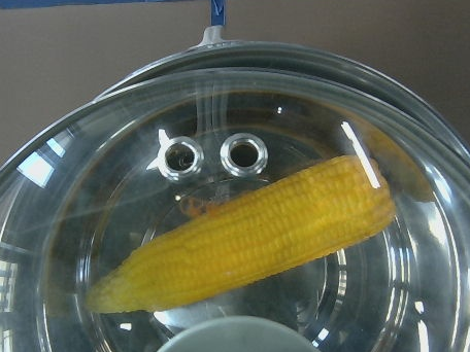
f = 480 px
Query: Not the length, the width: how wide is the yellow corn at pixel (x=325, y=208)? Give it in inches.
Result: 1.8
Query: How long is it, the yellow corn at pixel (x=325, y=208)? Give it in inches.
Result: 6.7
